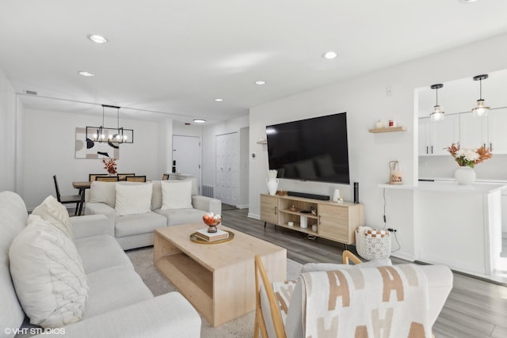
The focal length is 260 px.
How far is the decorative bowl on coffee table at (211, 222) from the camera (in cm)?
252.5
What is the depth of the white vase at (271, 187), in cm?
454.3
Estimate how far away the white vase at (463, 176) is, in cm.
270.1
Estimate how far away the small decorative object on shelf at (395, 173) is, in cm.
314.8
